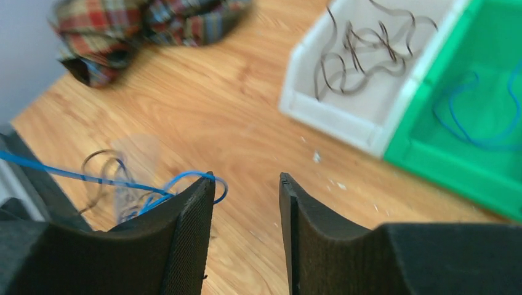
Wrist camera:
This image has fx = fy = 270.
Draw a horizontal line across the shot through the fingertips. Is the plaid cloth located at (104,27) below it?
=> no
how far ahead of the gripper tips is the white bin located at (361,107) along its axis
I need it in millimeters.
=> 152
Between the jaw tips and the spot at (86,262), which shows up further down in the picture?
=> the spot at (86,262)
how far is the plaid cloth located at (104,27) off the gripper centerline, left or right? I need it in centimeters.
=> 21.6 to the left
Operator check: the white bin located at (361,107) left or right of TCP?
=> right
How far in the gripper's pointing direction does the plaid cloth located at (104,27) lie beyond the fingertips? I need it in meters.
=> 0.290
